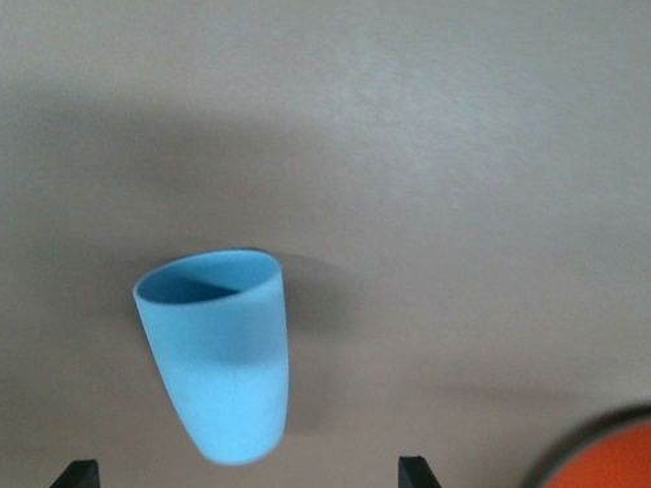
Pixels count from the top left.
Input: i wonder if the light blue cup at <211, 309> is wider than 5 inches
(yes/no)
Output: No.
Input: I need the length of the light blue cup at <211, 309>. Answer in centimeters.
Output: It's 12 centimeters long.
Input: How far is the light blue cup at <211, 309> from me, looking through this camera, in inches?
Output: 9 inches.
